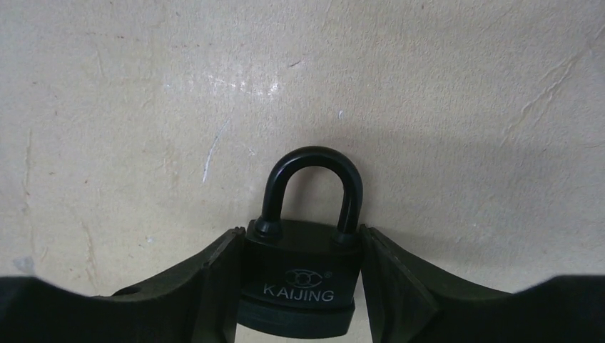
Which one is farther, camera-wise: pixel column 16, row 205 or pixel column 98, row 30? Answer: pixel column 16, row 205
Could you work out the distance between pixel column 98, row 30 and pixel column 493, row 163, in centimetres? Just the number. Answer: 19.0
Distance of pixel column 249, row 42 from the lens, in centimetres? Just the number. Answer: 13.5
